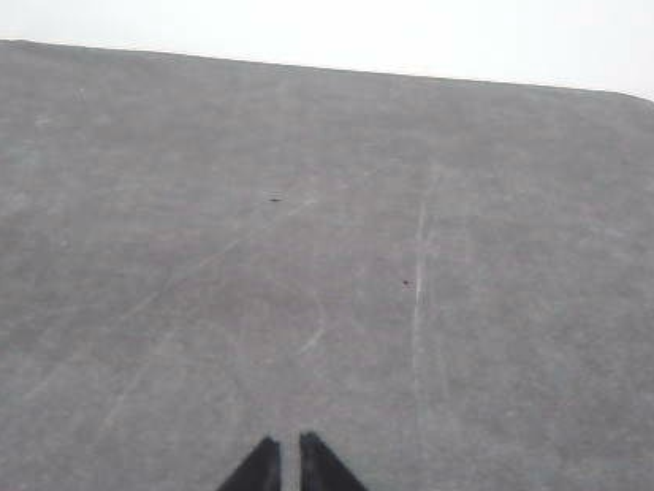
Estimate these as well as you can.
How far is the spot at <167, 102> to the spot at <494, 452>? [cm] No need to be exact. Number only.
41
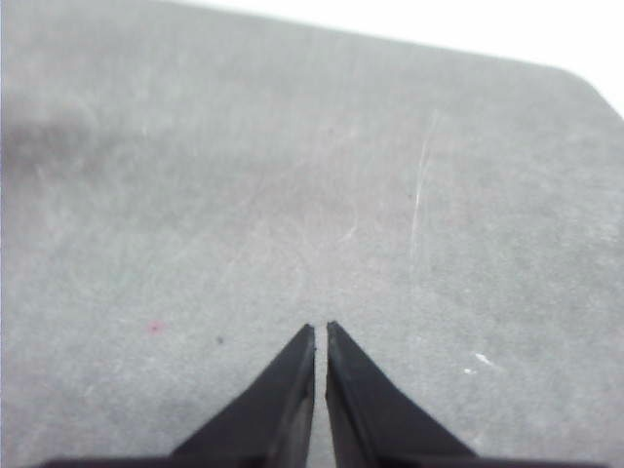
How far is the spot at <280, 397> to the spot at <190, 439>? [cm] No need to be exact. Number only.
2
